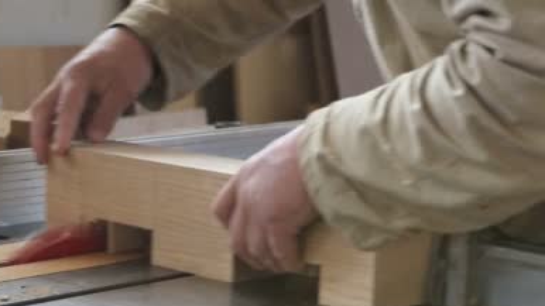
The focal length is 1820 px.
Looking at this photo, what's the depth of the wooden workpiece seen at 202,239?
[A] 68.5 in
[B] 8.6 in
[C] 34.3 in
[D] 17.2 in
[A] 68.5 in

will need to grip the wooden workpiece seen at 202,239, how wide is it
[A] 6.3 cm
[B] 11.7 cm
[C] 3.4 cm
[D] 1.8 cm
[B] 11.7 cm

